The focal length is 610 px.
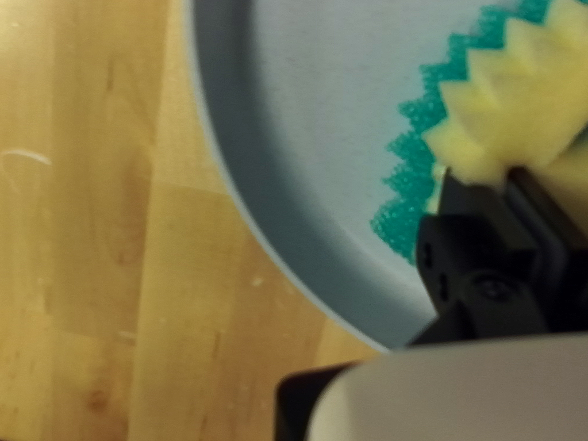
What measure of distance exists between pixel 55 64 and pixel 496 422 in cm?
16.8

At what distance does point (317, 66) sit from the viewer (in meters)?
0.178

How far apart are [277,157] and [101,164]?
62 mm

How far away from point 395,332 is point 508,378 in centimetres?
12.7

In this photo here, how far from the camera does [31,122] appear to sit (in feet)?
0.646

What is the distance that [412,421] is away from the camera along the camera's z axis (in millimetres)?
71

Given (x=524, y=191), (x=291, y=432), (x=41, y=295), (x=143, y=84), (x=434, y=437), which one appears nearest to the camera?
(x=434, y=437)

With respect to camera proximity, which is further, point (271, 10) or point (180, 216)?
point (180, 216)

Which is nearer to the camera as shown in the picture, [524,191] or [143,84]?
[524,191]

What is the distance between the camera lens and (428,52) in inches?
6.89

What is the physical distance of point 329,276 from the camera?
0.644ft

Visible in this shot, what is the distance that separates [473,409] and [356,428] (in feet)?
0.045

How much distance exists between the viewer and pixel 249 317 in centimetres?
22.8

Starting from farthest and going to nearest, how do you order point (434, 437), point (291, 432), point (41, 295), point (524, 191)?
point (41, 295), point (524, 191), point (291, 432), point (434, 437)

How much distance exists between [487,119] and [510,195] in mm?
19

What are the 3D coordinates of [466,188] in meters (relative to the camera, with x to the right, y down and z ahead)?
(0.039, -0.007, 0.144)

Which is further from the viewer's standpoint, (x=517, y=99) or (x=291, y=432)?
(x=517, y=99)

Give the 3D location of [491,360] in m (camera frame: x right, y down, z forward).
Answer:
(0.025, 0.018, 0.079)

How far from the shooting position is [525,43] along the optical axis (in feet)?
0.480

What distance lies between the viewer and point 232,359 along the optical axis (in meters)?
0.239

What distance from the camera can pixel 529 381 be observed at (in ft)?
0.250

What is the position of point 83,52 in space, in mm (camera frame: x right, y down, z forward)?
(-65, -52, 185)

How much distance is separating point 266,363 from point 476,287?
0.138 m
